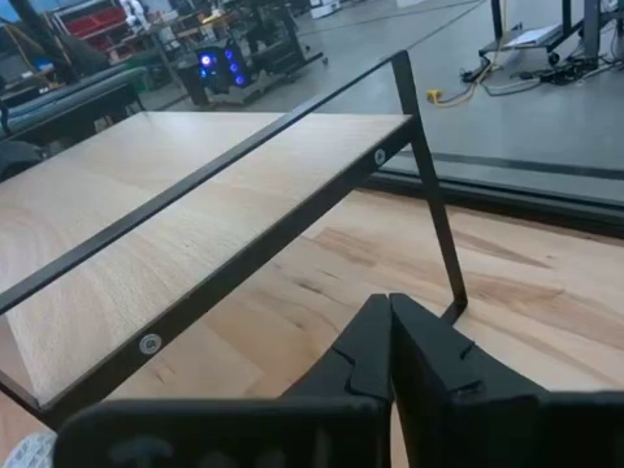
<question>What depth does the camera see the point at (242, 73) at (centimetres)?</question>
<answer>Depth: 415.2 cm.</answer>
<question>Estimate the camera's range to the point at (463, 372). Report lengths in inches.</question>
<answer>That's 2.5 in.</answer>
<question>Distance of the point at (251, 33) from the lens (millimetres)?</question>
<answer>Approximately 4016 mm.</answer>
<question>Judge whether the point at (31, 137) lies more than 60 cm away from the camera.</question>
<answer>yes</answer>
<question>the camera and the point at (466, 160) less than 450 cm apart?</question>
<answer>yes</answer>
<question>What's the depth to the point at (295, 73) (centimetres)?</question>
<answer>It's 416.1 cm away.</answer>
